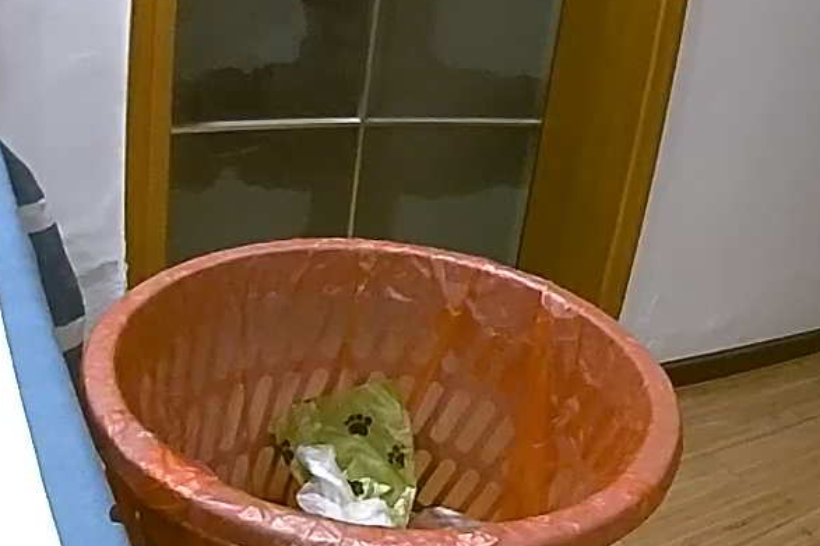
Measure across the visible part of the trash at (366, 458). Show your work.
Physical size: about 7.3 cm
Edge pixels: (305, 478), (413, 444)
Size in pixels = sqrt((413 - 305)^2 + (478 - 444)^2) = 113 px
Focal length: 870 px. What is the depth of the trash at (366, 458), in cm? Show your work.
Distance = focal length * physical size / size in pixels = 870 * 7.3 / 113 = 56.2 cm
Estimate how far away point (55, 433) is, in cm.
30.1
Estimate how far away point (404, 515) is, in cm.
52.2
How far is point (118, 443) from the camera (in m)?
0.317
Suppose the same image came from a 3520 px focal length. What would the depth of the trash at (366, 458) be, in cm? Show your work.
Distance = focal length * physical size / size in pixels = 3520 * 7.3 / 113 = 227.4 cm
